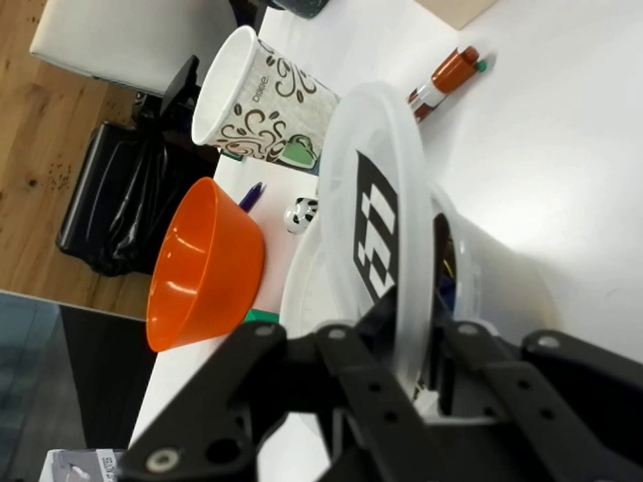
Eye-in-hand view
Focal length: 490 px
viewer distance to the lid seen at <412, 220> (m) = 0.14
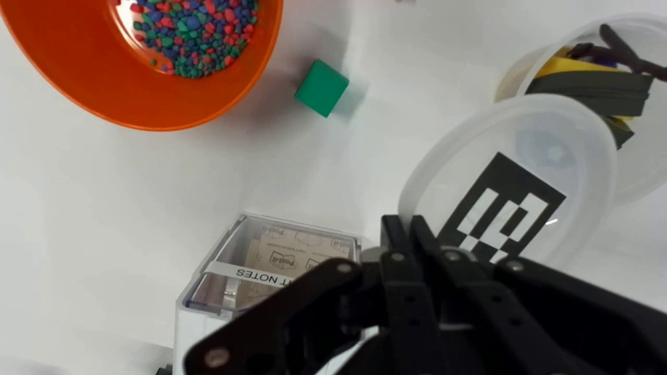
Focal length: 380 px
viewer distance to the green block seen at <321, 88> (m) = 0.28
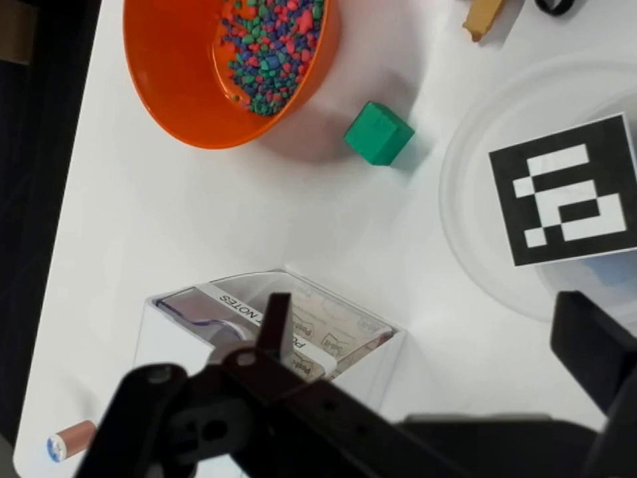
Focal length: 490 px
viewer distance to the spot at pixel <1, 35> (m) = 1.71
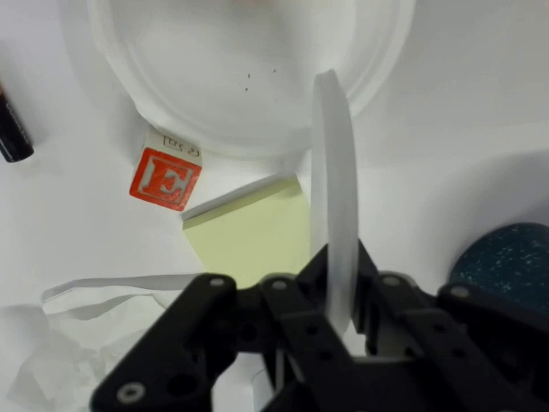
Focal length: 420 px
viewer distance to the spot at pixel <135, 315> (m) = 0.29
